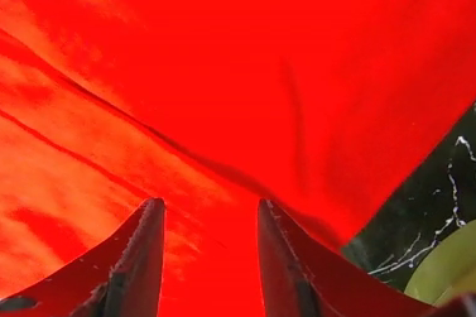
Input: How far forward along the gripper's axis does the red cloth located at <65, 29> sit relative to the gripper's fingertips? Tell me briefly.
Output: Roughly 0.047 meters ahead of the tips.
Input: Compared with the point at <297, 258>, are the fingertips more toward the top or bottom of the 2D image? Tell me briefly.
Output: The fingertips are nearer the top of the 2D image than the point at <297, 258>.
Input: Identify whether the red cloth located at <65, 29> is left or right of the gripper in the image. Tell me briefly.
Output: From what I can see, left.
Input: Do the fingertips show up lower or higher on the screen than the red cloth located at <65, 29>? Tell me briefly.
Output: The fingertips are lower in the image.
